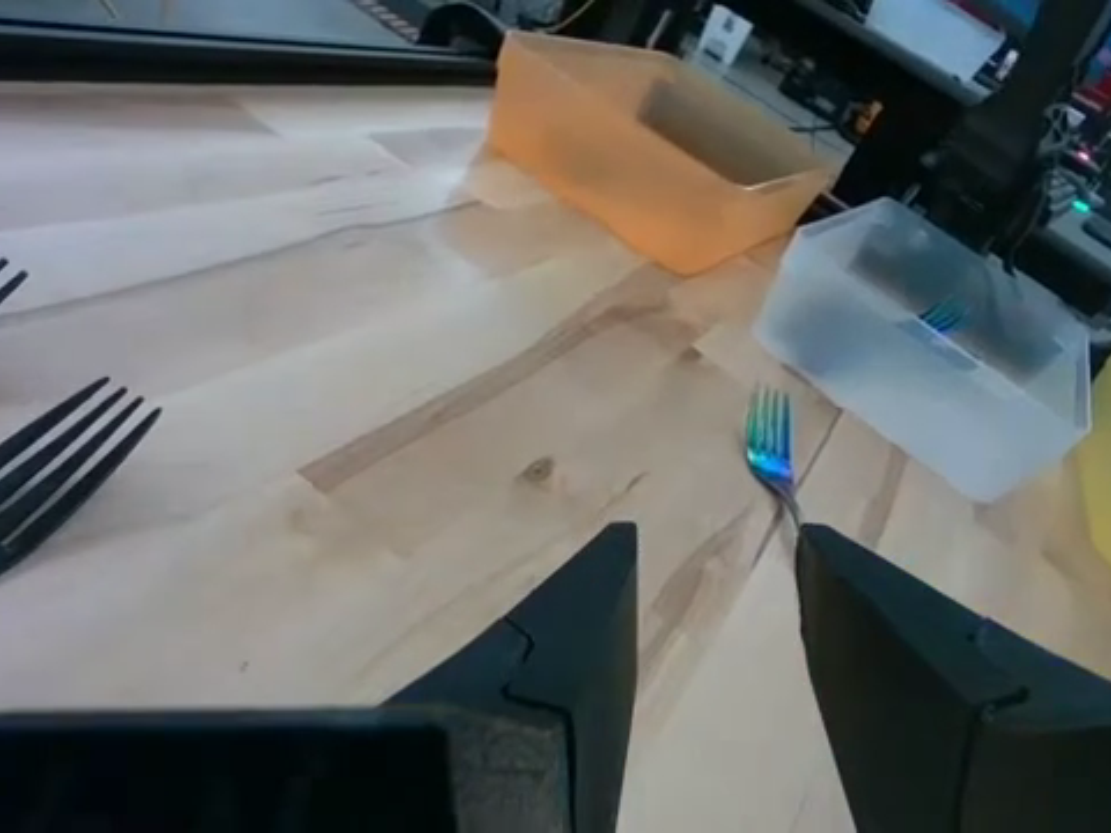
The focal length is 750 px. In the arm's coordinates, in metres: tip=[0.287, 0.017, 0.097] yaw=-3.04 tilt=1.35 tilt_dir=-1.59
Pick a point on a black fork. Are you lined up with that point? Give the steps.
Black fork: pixel (1, 507)
Where the gripper would land if lowered vertically: below the picture
Gap right in the picture ≈ -0.128 m
Gap up in the picture ≈ 0.052 m
Picture right, in the arm's axes = (cos(yaw), sin(yaw)) = (cos(-3.04), sin(-3.04)) = (-0.995, -0.101)
Picture up, in the arm's axes = (-sin(yaw), cos(yaw)) = (0.101, -0.995)
Move = gap right · picture right + gap up · picture up = -0.128 · (-0.995, -0.101) + 0.052 · (0.101, -0.995) = (0.133, -0.039) m
Goal = tip + move = (0.287, 0.017) + (0.133, -0.039) = (0.420, -0.022) m
Length of the move = √(0.133² + (-0.039)²) = 0.139 m
Lined up (within 0.02 m)? 0.139 ≥ 0.02, so no
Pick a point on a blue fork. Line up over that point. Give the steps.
Blue fork: pixel (767, 424)
Where the gripper would land if lowered vertically: below the picture
Gap right in the picture ≈ 0.101 m
Gap up in the picture ≈ 0.227 m
Picture right, in the arm's axes = (cos(yaw), sin(yaw)) = (cos(-3.04), sin(-3.04)) = (-0.995, -0.101)
Picture up, in the arm's axes = (-sin(yaw), cos(yaw)) = (0.101, -0.995)
Move = gap right · picture right + gap up · picture up = 0.101 · (-0.995, -0.101) + 0.227 · (0.101, -0.995) = (-0.078, -0.236) m
Goal = tip + move = (0.287, 0.017) + (-0.078, -0.236) = (0.209, -0.219) m
Length of the move = √((-0.078)² + (-0.236)²) = 0.249 m
Already lined up (within 0.02 m)? 0.249 ≥ 0.02, so no
